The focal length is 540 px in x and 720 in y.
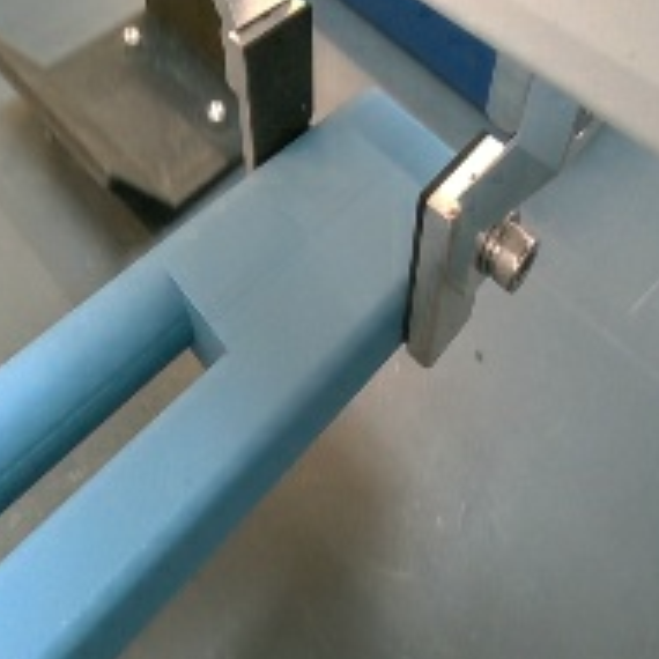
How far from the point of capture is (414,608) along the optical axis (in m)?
0.18

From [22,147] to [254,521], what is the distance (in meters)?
0.20

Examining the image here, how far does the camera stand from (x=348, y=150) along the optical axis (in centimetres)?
14.9

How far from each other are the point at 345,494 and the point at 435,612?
0.04m

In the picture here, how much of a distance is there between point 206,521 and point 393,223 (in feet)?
0.23

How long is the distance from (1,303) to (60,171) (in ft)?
0.22

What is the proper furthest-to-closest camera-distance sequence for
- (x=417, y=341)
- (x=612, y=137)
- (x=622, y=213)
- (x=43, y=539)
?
(x=612, y=137) → (x=622, y=213) → (x=417, y=341) → (x=43, y=539)

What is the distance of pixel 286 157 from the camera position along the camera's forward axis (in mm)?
146

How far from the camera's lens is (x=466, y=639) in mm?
179

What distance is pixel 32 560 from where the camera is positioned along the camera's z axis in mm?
97

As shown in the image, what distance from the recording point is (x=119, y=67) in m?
0.31

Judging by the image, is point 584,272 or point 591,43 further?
point 584,272

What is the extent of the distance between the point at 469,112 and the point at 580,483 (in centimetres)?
17.3

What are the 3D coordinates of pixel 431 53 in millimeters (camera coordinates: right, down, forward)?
(60, -122, 321)

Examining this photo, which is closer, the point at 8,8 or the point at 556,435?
the point at 556,435

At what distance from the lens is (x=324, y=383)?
11.8cm

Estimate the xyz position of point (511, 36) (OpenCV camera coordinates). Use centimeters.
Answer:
(2.5, -3.0, 7.5)

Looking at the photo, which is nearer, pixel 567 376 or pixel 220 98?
pixel 567 376

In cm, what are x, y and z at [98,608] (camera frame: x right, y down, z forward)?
(-4.1, 3.7, 9.4)

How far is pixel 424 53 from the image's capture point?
0.33m

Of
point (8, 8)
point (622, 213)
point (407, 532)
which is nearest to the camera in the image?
point (407, 532)

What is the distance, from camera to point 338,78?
1.055ft

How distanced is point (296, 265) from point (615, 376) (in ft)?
0.55
